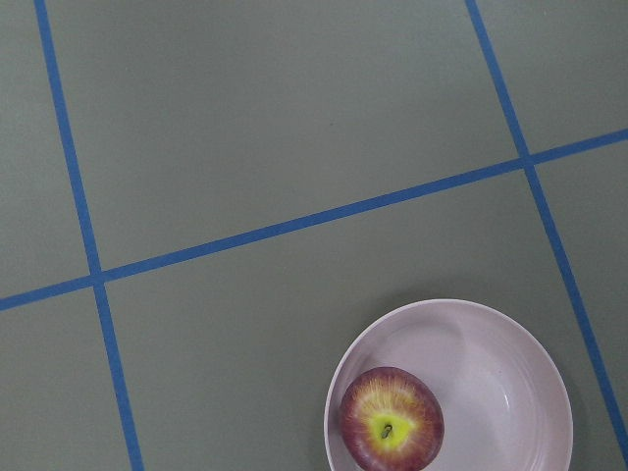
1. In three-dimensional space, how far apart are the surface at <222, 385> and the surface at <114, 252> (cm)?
Roughly 15.1 centimeters in a straight line.
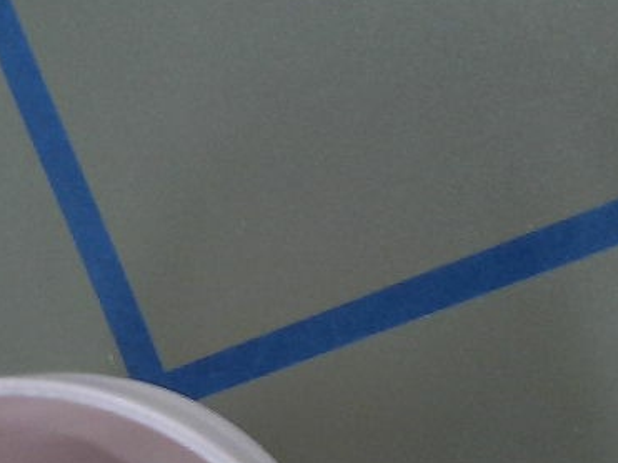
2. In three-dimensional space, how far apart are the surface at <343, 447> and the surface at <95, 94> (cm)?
Roughly 11.3 centimeters in a straight line.
